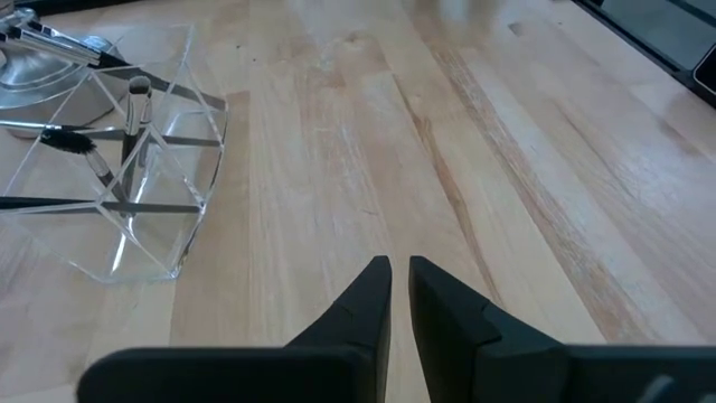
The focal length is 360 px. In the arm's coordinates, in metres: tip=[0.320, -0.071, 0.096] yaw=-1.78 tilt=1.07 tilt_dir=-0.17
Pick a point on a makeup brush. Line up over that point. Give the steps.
Makeup brush: pixel (68, 141)
Spot straight below the gripper: (395, 372)
Error right in the image ≈ -0.119 m
Error up in the image ≈ 0.049 m
Image right, in the arm's axes = (cos(yaw), sin(yaw)) = (cos(-1.78), sin(-1.78)) = (-0.208, -0.978)
Image up, in the arm's axes = (-sin(yaw), cos(yaw)) = (0.978, -0.208)
Move = error right × image right + error up × image up = -0.119 × (-0.208, -0.978) + 0.049 × (0.978, -0.208) = (0.073, 0.106) m
Target = tip + move = (0.320, -0.071) + (0.073, 0.106) = (0.393, 0.035) m
Distance to move = √(0.073² + 0.106²) = 0.129 m
Already lined up (within 0.02 m)? 0.129 ≥ 0.02, so no
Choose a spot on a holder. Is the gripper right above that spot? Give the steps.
Holder: pixel (172, 169)
Spot straight below the gripper: (395, 372)
Error right in the image ≈ -0.172 m
Error up in the image ≈ 0.159 m
Image right, in the arm's axes = (cos(yaw), sin(yaw)) = (cos(-1.78), sin(-1.78)) = (-0.208, -0.978)
Image up, in the arm's axes = (-sin(yaw), cos(yaw)) = (0.978, -0.208)
Move = error right × image right + error up × image up = -0.172 × (-0.208, -0.978) + 0.159 × (0.978, -0.208) = (0.191, 0.135) m
Target = tip + move = (0.320, -0.071) + (0.191, 0.135) = (0.511, 0.064) m
Distance to move = √(0.191² + 0.135²) = 0.234 m
Lined up (within 0.02 m)? 0.234 ≥ 0.02, so no
